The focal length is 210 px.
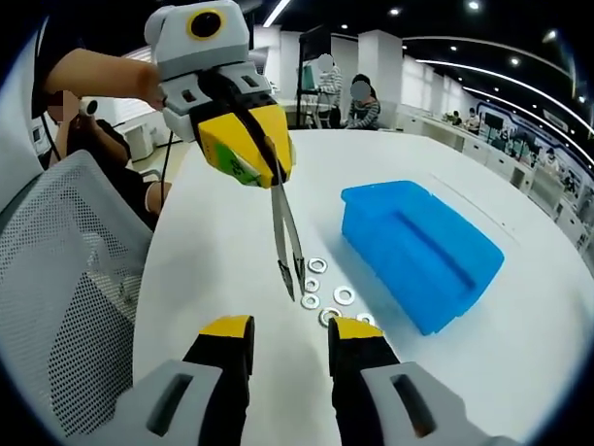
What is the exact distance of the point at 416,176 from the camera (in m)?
0.40

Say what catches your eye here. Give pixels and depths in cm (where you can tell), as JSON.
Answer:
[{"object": "washers", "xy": [312, 285], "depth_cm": 17.6}, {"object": "tweezers", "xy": [280, 231]}]

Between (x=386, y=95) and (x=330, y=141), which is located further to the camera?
(x=386, y=95)

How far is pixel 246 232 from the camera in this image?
0.23 metres

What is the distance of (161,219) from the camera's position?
25.0 cm

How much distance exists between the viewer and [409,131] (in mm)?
2751

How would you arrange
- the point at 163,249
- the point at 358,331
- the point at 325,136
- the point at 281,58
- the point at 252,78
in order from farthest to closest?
the point at 281,58
the point at 325,136
the point at 163,249
the point at 252,78
the point at 358,331

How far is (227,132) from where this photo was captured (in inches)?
3.50

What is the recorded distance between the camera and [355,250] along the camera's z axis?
21.3 centimetres

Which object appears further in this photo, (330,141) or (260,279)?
(330,141)

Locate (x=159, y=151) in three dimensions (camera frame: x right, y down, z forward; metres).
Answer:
(-2.695, -1.430, 3.208)

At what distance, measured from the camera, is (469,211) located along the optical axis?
0.29 metres

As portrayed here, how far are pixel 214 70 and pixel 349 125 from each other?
223.9 centimetres

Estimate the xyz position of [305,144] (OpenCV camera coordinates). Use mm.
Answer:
(24, -221, 549)

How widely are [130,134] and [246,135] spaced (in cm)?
403.4

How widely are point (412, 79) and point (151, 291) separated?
5.82 meters

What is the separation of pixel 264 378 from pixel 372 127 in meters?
2.30

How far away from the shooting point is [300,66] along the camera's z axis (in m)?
1.50
